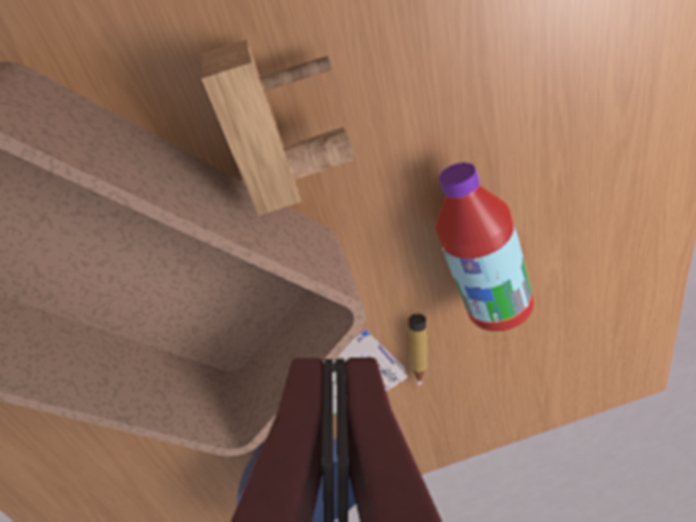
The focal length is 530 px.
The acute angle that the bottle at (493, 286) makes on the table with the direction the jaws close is 67 deg.
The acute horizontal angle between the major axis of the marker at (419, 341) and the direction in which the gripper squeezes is 84 deg.
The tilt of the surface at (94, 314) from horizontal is 0 deg.
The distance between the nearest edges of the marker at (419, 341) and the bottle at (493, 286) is 0.041 metres.
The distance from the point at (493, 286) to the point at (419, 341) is 0.119 metres.
